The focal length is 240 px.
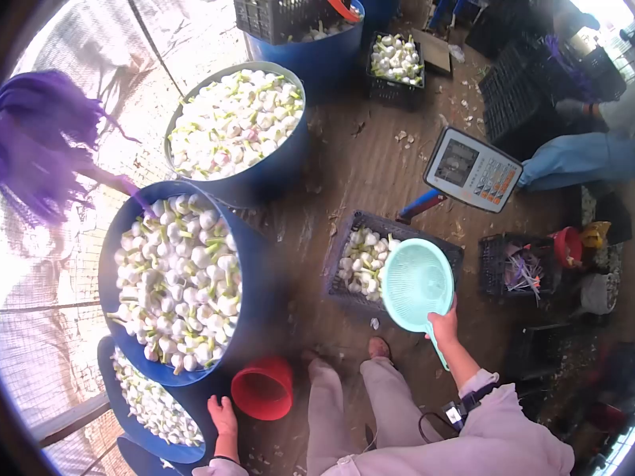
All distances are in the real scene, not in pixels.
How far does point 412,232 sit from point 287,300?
59.4 centimetres

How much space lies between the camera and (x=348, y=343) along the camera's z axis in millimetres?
1013

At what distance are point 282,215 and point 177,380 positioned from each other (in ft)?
2.669

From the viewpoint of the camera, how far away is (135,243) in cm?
64.5

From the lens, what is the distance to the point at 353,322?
1.009 metres

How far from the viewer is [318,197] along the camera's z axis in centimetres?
111.3

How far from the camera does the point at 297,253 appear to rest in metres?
1.064

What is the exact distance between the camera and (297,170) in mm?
1118

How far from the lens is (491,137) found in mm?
1098

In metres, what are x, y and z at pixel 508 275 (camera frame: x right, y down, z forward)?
(0.962, 0.206, 0.947)

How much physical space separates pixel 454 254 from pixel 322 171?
27.36 inches

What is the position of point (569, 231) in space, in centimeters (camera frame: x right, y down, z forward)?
(149.5, -1.9, 85.7)

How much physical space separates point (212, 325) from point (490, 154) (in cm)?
85.5

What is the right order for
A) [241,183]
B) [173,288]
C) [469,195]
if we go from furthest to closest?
[241,183] → [173,288] → [469,195]

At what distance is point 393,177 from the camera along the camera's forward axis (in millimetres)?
1118

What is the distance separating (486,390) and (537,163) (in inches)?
49.40

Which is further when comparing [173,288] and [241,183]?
[241,183]

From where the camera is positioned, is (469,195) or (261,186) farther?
(261,186)

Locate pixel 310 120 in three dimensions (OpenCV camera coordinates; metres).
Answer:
(-0.044, -0.604, 1.155)

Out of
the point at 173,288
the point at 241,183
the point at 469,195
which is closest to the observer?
the point at 469,195

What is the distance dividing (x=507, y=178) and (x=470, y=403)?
513 millimetres

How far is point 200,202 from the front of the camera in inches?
25.70
